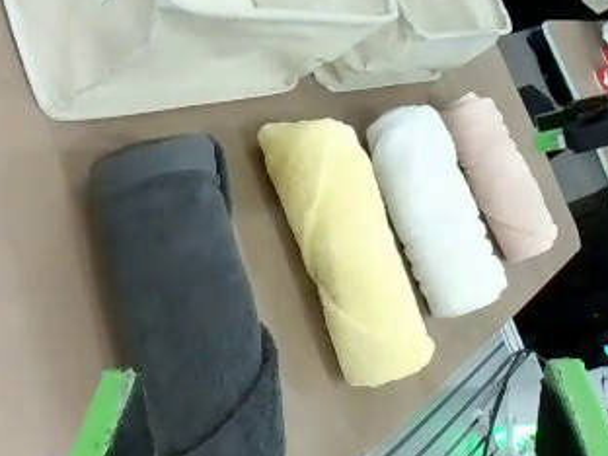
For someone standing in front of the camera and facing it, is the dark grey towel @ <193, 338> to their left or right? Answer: right
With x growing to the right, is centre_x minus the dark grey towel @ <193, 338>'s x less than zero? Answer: no
